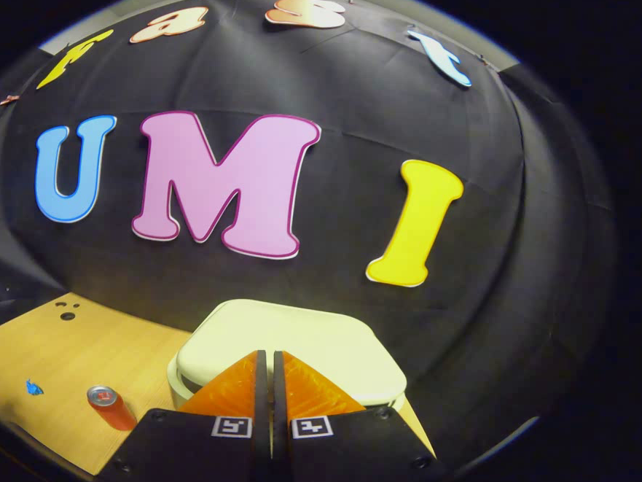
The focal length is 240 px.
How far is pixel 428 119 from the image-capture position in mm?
393

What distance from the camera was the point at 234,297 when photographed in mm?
466

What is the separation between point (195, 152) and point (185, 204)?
11.4 centimetres

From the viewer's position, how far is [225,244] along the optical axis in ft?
1.350

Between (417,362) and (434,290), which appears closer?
(434,290)

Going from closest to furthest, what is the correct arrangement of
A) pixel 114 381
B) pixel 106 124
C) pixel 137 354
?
pixel 114 381 < pixel 106 124 < pixel 137 354

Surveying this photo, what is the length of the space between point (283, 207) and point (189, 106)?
0.955 ft

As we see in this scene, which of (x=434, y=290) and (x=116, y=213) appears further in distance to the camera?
(x=434, y=290)

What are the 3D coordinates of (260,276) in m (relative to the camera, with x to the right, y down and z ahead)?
(-0.119, 0.081, 0.449)

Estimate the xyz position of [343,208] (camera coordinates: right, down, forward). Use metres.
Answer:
(0.043, -0.067, 0.424)

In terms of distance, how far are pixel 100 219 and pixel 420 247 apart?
2.331ft

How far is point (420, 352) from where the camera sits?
59.7 cm

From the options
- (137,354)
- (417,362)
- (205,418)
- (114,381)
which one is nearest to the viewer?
(205,418)

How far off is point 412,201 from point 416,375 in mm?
641

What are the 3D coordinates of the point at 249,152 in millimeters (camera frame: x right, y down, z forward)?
(-115, -175, 366)

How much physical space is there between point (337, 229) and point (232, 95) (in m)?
0.346

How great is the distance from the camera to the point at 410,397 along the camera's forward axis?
631mm

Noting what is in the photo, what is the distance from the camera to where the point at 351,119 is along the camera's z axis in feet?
1.235

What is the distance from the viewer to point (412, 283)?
50.0 centimetres

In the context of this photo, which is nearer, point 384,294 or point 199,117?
point 199,117

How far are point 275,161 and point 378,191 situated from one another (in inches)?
7.69

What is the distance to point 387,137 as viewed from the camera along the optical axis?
15.46 inches

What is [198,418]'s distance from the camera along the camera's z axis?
0.170 ft
